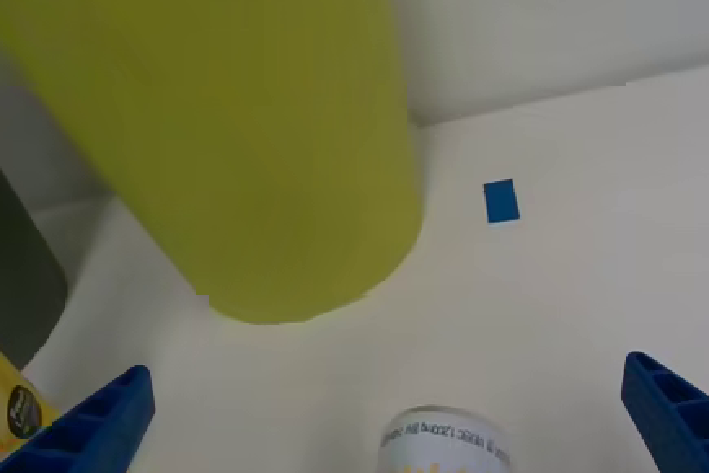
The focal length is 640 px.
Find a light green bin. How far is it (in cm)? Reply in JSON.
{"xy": [245, 95], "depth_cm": 26.4}
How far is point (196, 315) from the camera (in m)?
0.384
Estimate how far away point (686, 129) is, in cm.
40.7
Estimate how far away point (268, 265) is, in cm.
33.1
